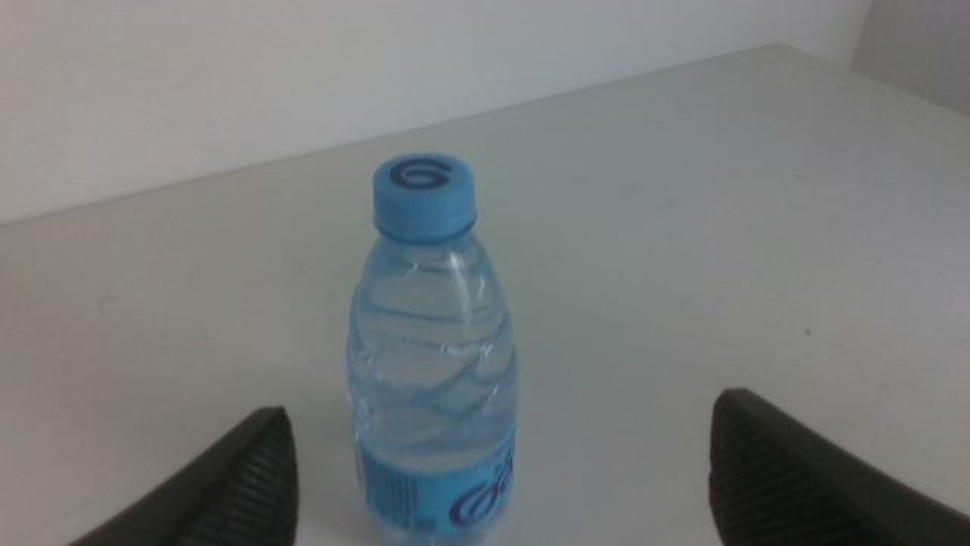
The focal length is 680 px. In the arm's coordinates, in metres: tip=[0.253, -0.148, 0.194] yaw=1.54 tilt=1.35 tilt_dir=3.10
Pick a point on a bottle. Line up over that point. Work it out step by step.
Bottle: at (432, 366)
Spot straight below the gripper: below the image
Error right in the image ~ -0.019 m
Error up in the image ~ 0.095 m
Image right, in the arm's axes = (cos(yaw), sin(yaw)) = (cos(1.54), sin(1.54)) = (0.031, 1.000)
Image up, in the arm's axes = (-sin(yaw), cos(yaw)) = (-1.000, 0.031)
Move = error right * image right + error up * image up = -0.019 * (0.031, 1.000) + 0.095 * (-1.000, 0.031) = (-0.096, -0.016) m
Goal = tip + move = (0.253, -0.148) + (-0.096, -0.016) = (0.157, -0.164) m
Distance to move = sqrt((-0.096)**2 + (-0.016)**2) = 0.097 m
Lined up before the move (within 0.02 m)? 0.097 >= 0.02, so no
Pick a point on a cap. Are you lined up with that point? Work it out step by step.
Cap: at (422, 181)
Spot straight below the gripper: below the image
Error right in the image ~ -0.023 m
Error up in the image ~ 0.114 m
Image right, in the arm's axes = (cos(yaw), sin(yaw)) = (cos(1.54), sin(1.54)) = (0.031, 1.000)
Image up, in the arm's axes = (-sin(yaw), cos(yaw)) = (-1.000, 0.031)
Move = error right * image right + error up * image up = -0.023 * (0.031, 1.000) + 0.114 * (-1.000, 0.031) = (-0.115, -0.019) m
Goal = tip + move = (0.253, -0.148) + (-0.115, -0.019) = (0.138, -0.167) m
Distance to move = sqrt((-0.115)**2 + (-0.019)**2) = 0.117 m
Lined up (within 0.02 m)? 0.117 >= 0.02, so no
